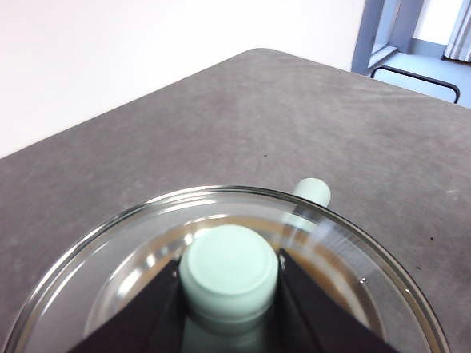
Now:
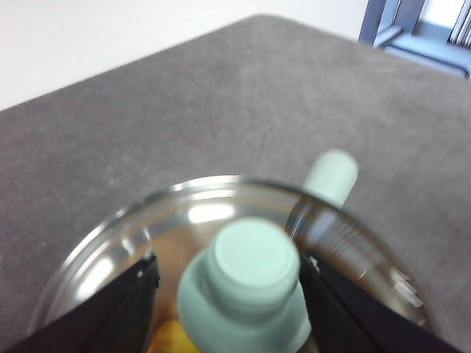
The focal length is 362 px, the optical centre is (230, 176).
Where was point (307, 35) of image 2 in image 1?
[298, 66]
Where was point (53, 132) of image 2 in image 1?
[73, 165]
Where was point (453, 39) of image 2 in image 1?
[447, 56]
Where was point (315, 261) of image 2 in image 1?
on the gripper
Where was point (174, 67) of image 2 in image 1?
[178, 101]
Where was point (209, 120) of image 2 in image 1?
[211, 149]
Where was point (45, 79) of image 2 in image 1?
[64, 118]
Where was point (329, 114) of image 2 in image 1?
[318, 139]
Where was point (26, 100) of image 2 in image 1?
[48, 136]
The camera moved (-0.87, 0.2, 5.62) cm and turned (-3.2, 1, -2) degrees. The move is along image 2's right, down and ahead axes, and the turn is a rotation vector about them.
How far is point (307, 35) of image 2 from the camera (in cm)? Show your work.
Match in image 1: (298, 66)
Lens distortion: small
Corrected for the turn = (298, 66) rotated by (3.2, -1, 2) degrees = (297, 46)
Disparity in y = 46 - 35 = 11 px
Pixels from centre = 46 - 176 = -130 px
Depth = (focal length * move down - pixels from centre * move ahead) / disparity = (362 * 0.2 - (-130) * 5.62) / 11 = (72.4 - (-730.6)) / 11 = 803 / 11 = 73.0 cm
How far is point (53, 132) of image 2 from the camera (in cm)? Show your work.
Match in image 1: (73, 165)
Lens distortion: small
Corrected for the turn = (73, 165) rotated by (3.2, -1, 2) degrees = (66, 139)
Disparity in x = 66 - 53 = 13 px
Pixels from centre = 66 - 230 = -164 px
Depth = (focal length * move right - pixels from centre * move ahead) / disparity = (362 * (-0.87) - (-164) * 5.62) / 13 = (-314.94 - (-921.68)) / 13 = 606.74 / 13 = 46.7 cm
